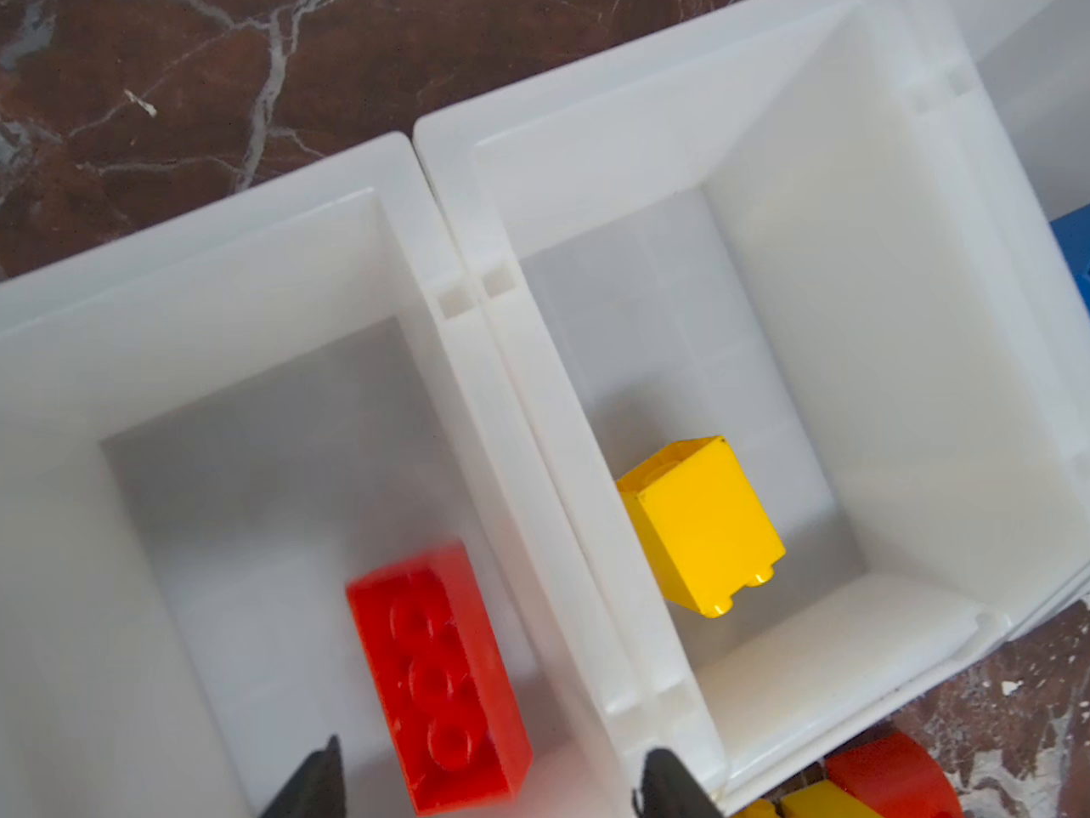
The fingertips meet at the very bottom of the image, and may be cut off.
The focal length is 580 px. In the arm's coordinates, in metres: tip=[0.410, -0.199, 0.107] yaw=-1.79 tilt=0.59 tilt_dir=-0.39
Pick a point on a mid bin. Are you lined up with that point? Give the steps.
Mid bin: pixel (913, 320)
Spot straight below the gripper: (461, 689)
Error right in the image ≈ 0.119 m
Error up in the image ≈ 0.090 m
Image right, in the arm's axes = (cos(yaw), sin(yaw)) = (cos(-1.79), sin(-1.79)) = (-0.217, -0.976)
Image up, in the arm's axes = (-sin(yaw), cos(yaw)) = (0.976, -0.217)
Move = error right * image right + error up * image up = 0.119 * (-0.217, -0.976) + 0.090 * (0.976, -0.217) = (0.062, -0.136) m
New position = tip + move = (0.410, -0.199) + (0.062, -0.136) = (0.472, -0.335) m
Length of the move = sqrt(0.062^2 + (-0.136)^2) = 0.149 m
Lined up (within 0.02 m)? 0.149 >= 0.02, so no
